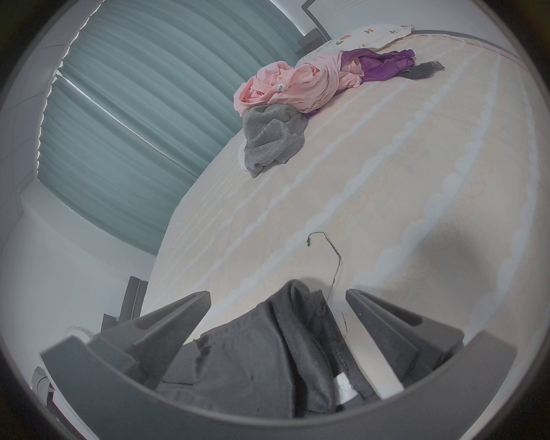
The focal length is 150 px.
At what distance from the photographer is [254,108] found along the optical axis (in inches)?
9.90

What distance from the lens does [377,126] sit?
0.505 feet

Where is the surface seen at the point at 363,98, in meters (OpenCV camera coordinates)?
(0.166, -0.228, 0.204)

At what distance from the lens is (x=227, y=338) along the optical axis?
136 mm

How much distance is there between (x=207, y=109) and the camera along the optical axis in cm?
102.6

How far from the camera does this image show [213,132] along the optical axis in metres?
1.17

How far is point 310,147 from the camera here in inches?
9.14

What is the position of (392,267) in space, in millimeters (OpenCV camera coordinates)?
(86, 35, 88)

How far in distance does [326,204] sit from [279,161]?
15.1cm

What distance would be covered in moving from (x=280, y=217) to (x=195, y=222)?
0.39m

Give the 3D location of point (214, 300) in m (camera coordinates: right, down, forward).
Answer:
(-0.092, 0.124, 0.201)

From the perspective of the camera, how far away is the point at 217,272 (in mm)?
233

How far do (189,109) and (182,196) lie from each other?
0.95m

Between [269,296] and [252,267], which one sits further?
[252,267]

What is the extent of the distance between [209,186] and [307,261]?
1.968 feet

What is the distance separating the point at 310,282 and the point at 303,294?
21mm

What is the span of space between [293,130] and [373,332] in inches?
12.66

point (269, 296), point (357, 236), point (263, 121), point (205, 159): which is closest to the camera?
point (357, 236)

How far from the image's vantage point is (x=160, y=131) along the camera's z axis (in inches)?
39.88

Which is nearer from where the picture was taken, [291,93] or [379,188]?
[379,188]

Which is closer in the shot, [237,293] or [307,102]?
[237,293]

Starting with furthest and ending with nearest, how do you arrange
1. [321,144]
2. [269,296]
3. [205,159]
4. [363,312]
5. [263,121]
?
[205,159] > [263,121] > [321,144] > [269,296] > [363,312]

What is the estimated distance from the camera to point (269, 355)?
0.333 feet
